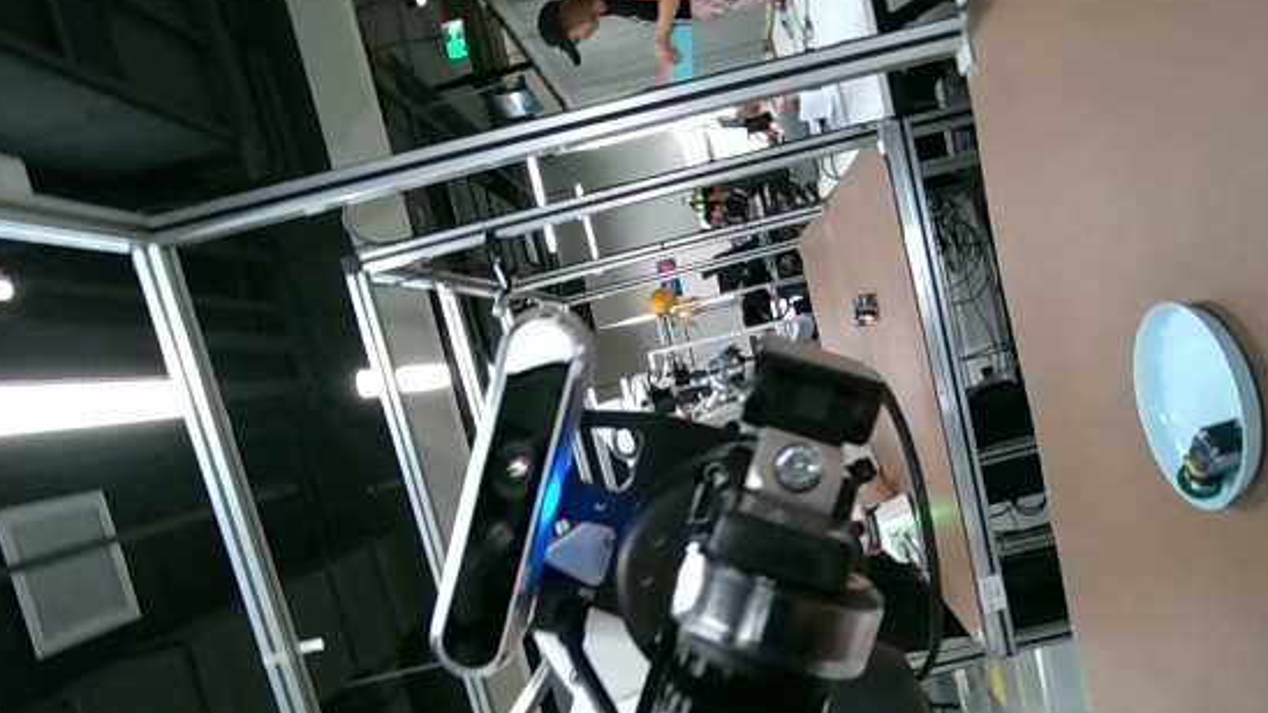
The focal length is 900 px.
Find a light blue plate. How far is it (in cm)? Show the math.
Position in the image: (1195, 378)
Opposite edges: (1173, 305), (1223, 505)
Span in the image = √((1223 − 1173)² + (505 − 305)²) = 206 px
Physical span ≈ 17.6 cm
Depth = focal length × physical span ÷ span in the image = 900 × 17.6 ÷ 206 = 76.9 cm
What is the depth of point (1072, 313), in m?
1.062
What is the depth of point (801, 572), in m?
0.238
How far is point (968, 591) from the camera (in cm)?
214.8
